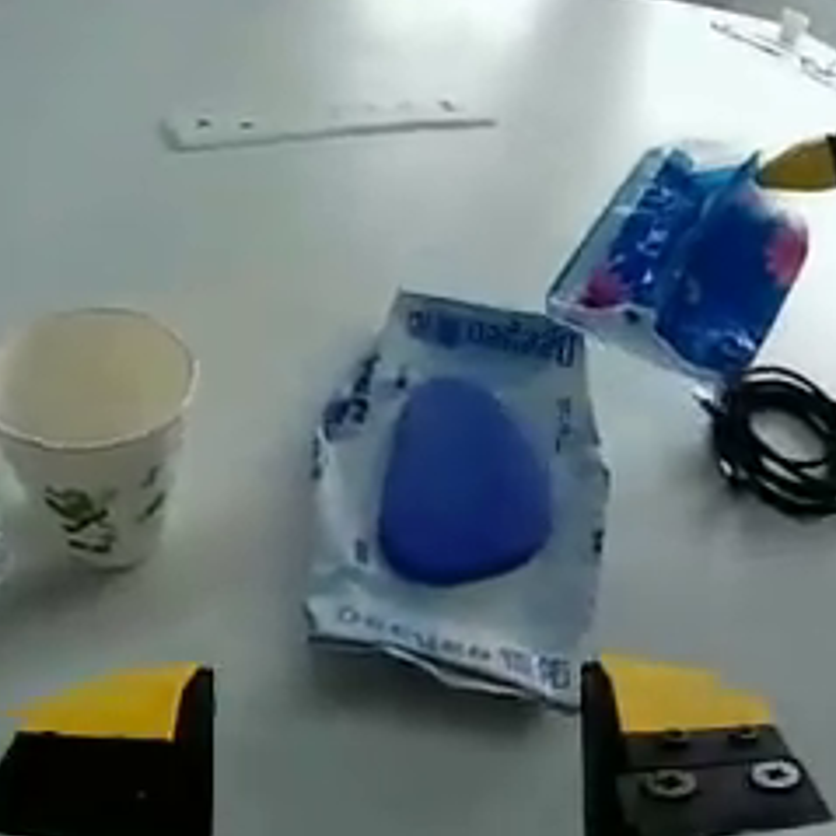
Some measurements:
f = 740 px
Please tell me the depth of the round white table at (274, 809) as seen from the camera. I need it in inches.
7.9 inches
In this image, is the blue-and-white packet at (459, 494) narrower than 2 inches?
no
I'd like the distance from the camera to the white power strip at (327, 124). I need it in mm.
570 millimetres
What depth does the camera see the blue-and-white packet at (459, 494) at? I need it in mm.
301 millimetres
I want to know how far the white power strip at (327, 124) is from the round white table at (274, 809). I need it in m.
0.493 metres
